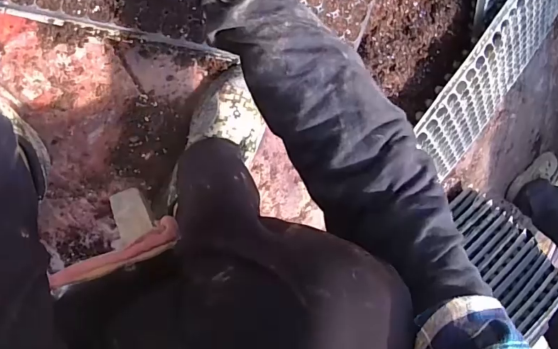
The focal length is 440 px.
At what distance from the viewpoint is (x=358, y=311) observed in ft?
0.684

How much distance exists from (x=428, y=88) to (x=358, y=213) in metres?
0.483

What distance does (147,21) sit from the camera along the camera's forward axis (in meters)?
0.384

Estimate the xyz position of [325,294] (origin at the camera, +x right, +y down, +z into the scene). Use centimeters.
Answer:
(2.5, 6.0, 21.3)

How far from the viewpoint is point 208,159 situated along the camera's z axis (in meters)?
0.417

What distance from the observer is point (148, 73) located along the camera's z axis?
460 mm

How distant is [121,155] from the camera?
502mm

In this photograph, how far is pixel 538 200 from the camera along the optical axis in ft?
3.944

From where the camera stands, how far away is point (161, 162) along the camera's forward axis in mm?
530

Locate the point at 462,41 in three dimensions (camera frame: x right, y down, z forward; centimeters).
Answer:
(34.1, -21.3, 71.2)

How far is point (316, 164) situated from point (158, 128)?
0.251m

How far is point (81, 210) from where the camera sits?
1.705ft

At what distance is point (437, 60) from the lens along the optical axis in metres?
0.697

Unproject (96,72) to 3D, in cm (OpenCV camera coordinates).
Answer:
(-19.4, -10.6, 42.8)

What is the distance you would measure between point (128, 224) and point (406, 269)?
32.7 centimetres
